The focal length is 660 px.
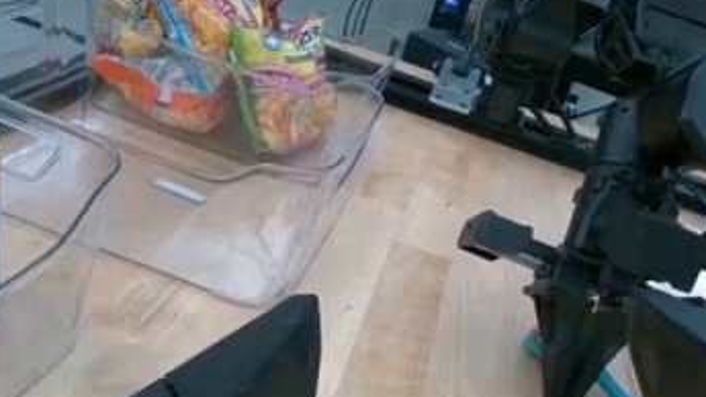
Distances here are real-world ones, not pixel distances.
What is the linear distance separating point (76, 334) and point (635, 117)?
0.345 meters

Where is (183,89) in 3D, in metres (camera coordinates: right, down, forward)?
(-0.138, -0.090, 0.555)

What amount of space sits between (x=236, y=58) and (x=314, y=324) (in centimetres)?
47.3

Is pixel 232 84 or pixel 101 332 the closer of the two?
pixel 101 332

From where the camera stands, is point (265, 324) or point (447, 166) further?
point (447, 166)

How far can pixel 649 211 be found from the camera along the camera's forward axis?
386mm

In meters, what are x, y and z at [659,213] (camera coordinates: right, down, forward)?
(0.184, 0.009, 0.383)

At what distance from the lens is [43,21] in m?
0.502

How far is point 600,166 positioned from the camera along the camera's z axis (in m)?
0.409

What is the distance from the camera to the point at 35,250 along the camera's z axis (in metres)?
0.414

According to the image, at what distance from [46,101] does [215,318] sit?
0.266 metres

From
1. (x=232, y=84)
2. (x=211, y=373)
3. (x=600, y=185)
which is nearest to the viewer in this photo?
(x=211, y=373)

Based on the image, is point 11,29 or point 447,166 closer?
point 11,29

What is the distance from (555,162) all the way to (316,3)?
328.5cm

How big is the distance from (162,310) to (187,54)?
0.233m

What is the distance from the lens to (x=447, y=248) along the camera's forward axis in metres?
0.536

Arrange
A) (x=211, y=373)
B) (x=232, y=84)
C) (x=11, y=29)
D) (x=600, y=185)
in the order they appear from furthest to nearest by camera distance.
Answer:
(x=232, y=84) > (x=11, y=29) > (x=600, y=185) > (x=211, y=373)

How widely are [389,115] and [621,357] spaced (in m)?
0.380

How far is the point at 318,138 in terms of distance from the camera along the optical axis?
2.006 ft

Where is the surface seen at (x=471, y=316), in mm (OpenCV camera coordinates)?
(85, 83, 465)

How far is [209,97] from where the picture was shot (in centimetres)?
55.3

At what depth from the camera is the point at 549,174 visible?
0.717 meters

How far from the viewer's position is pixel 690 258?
14.35 inches
